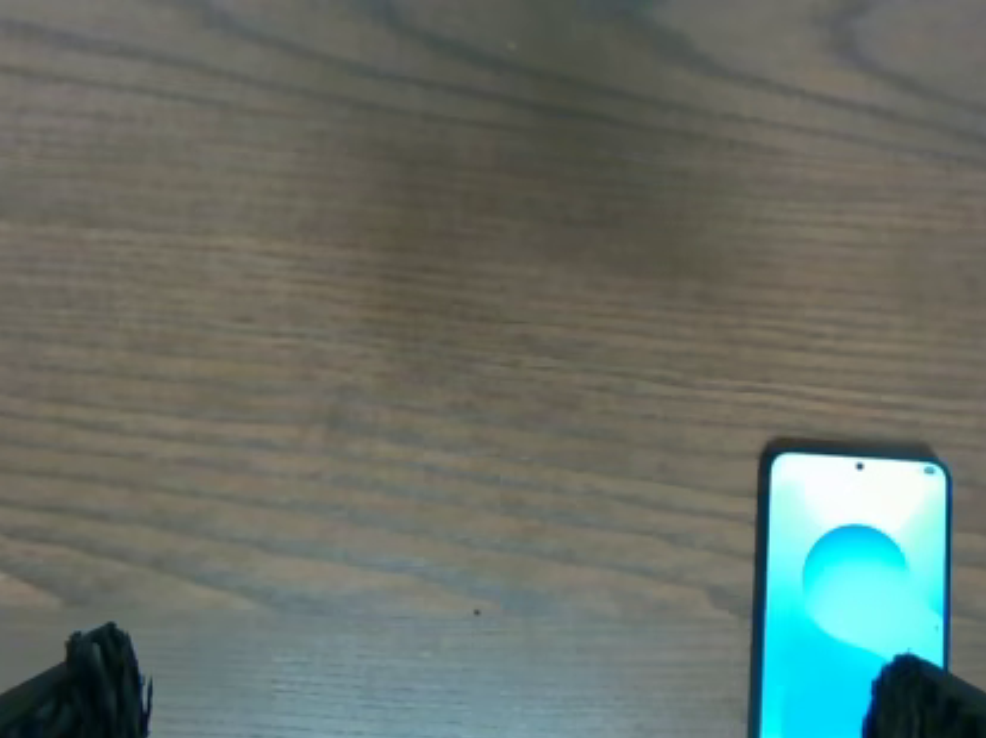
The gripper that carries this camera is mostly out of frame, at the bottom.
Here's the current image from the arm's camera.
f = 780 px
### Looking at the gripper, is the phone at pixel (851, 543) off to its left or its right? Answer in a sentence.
That's right.

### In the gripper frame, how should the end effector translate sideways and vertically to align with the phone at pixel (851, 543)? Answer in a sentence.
It's 13.4 cm right and 9.9 cm down in the gripper's frame.

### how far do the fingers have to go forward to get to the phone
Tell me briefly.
About 17.8 cm, forward only.

